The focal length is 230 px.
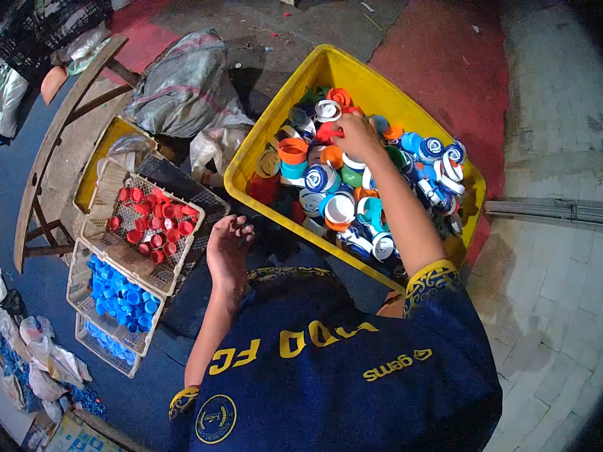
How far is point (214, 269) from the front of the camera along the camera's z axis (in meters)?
0.357

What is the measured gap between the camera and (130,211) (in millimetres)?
775

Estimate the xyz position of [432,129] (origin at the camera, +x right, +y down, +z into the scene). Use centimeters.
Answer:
(35.5, -25.6, 50.8)

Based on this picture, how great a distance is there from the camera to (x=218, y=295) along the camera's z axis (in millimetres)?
357

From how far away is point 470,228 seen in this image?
20.57 inches

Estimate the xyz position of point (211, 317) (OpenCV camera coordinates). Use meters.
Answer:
(-0.153, 0.159, 0.356)

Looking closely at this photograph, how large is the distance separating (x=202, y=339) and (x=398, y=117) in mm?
707

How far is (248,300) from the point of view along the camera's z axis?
405 millimetres

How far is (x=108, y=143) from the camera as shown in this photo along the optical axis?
92.9 centimetres

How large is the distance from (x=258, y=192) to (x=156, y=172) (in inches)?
21.48

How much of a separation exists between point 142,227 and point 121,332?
54.2 centimetres

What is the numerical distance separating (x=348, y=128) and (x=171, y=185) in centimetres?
72.3

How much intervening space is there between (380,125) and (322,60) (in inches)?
9.28

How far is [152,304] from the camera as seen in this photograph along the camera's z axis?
0.799 m

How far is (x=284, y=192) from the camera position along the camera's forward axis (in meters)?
0.575

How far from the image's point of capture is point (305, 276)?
1.883 ft

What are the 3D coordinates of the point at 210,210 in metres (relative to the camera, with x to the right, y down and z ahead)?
(-0.361, -0.063, 0.872)
